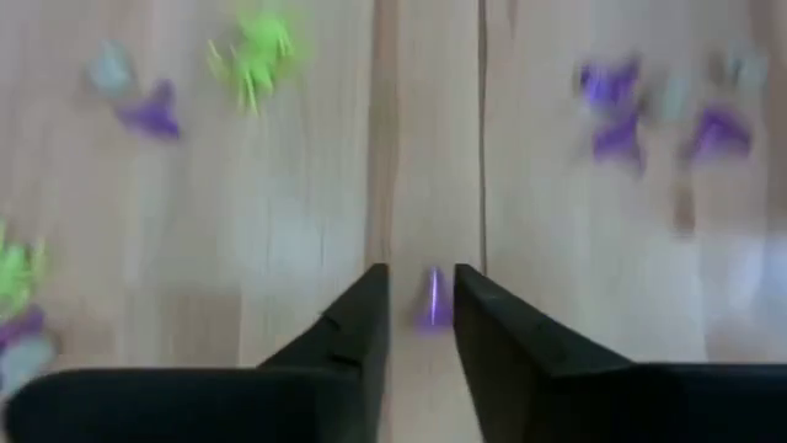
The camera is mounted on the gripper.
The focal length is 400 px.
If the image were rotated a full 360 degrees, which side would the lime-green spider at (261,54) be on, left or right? left
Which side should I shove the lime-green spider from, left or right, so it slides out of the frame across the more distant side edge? left
